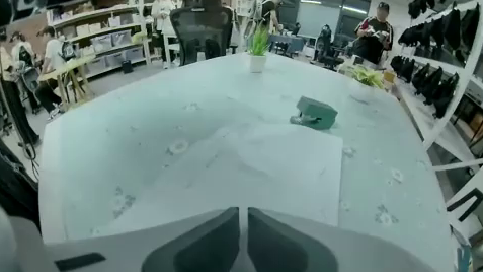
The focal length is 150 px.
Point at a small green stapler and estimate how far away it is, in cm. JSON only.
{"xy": [316, 115], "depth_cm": 19.1}
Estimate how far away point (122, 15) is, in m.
2.416
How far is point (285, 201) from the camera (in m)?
0.125
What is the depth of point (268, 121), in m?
0.215
